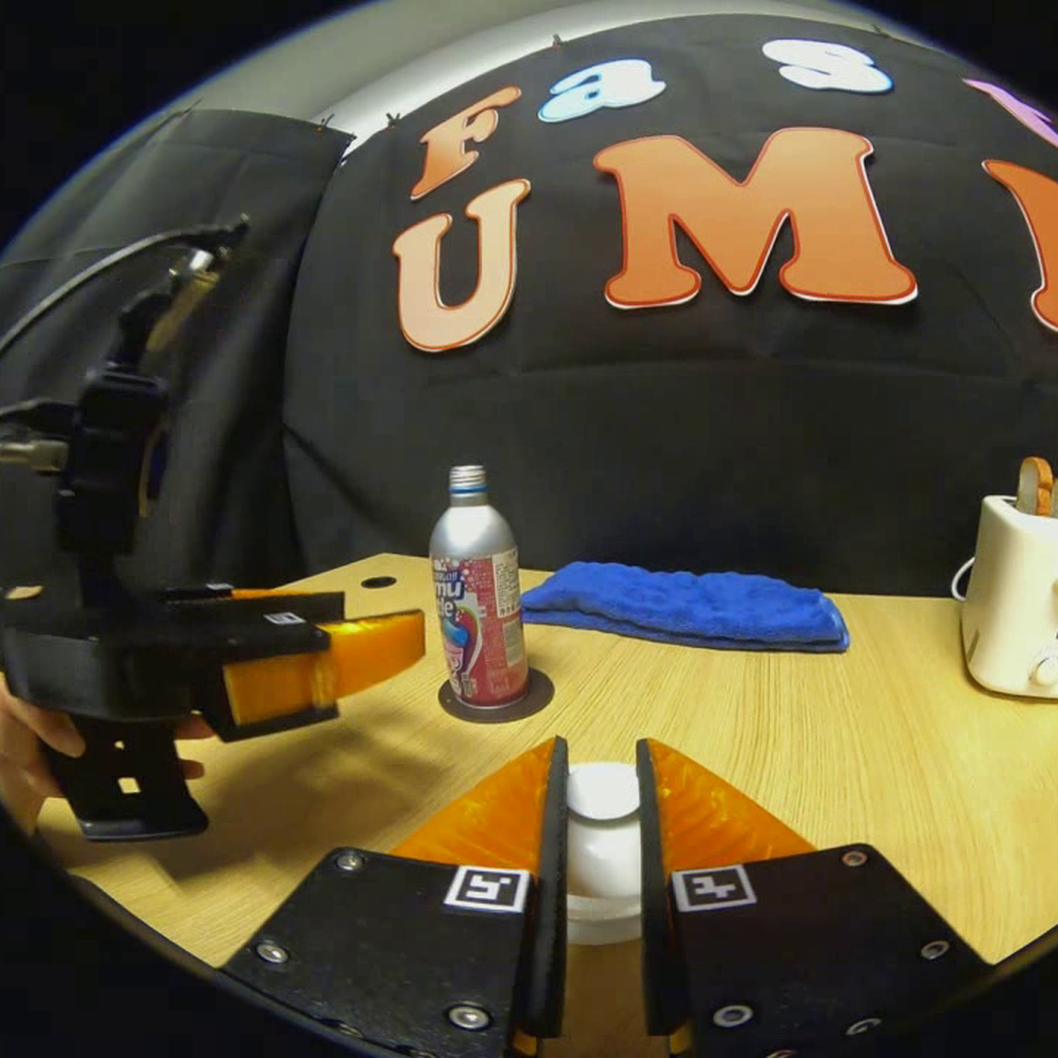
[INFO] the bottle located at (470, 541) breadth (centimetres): 6
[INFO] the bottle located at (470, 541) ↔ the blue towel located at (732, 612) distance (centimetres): 30
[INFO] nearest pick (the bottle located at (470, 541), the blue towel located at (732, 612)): bottle
